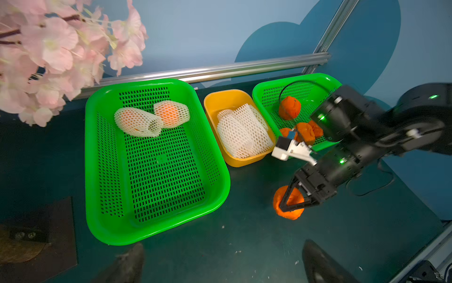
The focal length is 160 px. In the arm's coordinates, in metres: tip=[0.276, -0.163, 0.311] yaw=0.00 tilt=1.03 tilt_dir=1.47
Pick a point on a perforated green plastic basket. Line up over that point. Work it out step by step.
Perforated green plastic basket: pixel (157, 182)
Where the gripper would land: (201, 250)
Error right in the image ≈ -0.118 m
Error up in the image ≈ 0.137 m
Image right, in the arm's axes = (cos(yaw), sin(yaw)) = (cos(0.00), sin(0.00)) = (1.000, 0.000)
Image up, in the arm's axes = (-sin(yaw), cos(yaw)) = (0.000, 1.000)
Move = error right × image right + error up × image up = -0.118 × (1.000, 0.000) + 0.137 × (0.000, 1.000) = (-0.118, 0.137) m
Goal = tip + move = (0.276, -0.163) + (-0.118, 0.137) = (0.158, -0.026) m
Distance to move = √((-0.118)² + 0.137²) = 0.181 m
Lined up already (within 0.02 m)? 0.181 ≥ 0.02, so no
